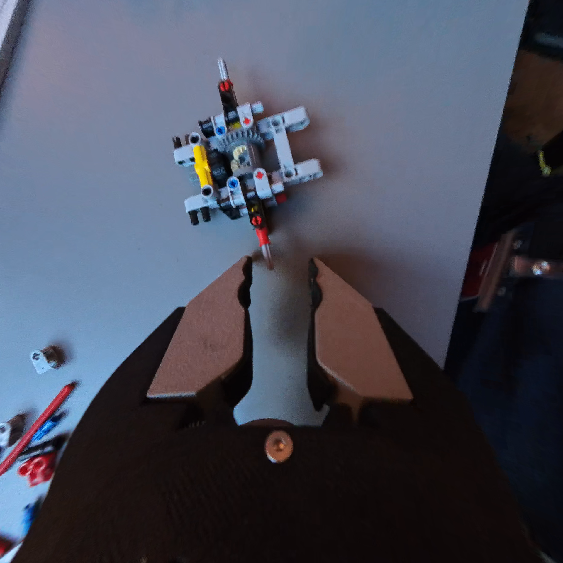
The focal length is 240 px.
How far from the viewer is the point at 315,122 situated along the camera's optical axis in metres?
0.163

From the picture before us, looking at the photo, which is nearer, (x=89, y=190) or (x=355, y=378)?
(x=355, y=378)

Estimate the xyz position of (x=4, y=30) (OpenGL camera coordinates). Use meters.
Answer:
(-0.181, 0.164, -0.154)

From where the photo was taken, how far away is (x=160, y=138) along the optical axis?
159mm

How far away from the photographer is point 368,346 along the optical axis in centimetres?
7.7

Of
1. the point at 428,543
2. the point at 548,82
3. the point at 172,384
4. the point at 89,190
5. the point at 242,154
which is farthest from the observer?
the point at 548,82

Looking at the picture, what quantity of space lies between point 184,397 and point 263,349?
0.092m

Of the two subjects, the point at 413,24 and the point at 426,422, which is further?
the point at 413,24

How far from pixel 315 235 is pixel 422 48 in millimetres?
156

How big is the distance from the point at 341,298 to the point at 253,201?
7.4cm

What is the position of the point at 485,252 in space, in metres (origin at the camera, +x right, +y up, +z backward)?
(0.183, 0.026, -0.212)

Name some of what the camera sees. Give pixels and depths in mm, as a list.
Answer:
- red bush [262, 236]: 138 mm
- grey table [91, 152]: 157 mm

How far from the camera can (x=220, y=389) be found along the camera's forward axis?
0.067 meters

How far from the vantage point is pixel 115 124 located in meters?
0.159

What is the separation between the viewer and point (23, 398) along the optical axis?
146 millimetres

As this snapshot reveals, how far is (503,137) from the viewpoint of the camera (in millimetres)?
276

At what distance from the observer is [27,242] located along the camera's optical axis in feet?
0.499

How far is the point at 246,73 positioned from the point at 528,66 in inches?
56.82
